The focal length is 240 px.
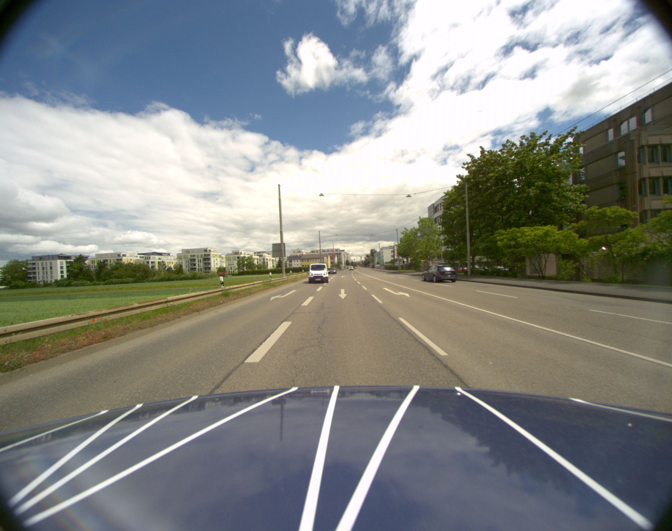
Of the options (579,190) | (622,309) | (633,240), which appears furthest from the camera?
(579,190)

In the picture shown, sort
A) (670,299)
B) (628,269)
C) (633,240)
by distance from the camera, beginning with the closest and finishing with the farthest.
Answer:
(670,299) < (633,240) < (628,269)

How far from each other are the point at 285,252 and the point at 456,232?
79.4 feet

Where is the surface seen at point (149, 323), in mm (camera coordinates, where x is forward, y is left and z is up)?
(6495, 5160, -1518)

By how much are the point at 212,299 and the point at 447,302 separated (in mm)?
10055

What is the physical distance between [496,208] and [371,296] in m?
19.7

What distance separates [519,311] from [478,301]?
2141 millimetres

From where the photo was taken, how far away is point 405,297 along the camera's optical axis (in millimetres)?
11881

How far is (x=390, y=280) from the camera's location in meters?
25.7

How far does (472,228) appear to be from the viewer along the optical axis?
27201mm

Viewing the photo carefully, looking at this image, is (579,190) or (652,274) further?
(579,190)

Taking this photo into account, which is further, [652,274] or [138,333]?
[652,274]

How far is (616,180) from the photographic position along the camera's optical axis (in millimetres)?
23153

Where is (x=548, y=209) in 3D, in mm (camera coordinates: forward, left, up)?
(21184, -19011, 5286)

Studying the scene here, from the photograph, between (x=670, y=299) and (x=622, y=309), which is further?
(x=670, y=299)

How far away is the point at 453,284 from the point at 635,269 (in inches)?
401

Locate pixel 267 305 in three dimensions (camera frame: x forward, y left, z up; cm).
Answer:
(1069, 315, -170)

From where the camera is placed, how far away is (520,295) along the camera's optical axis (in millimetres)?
11813

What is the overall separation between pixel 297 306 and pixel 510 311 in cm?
797

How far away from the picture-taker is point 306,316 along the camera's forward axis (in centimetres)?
813

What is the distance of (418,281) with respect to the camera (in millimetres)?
22620

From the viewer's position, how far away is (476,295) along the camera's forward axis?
1221 centimetres

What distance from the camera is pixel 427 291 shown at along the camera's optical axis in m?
14.2
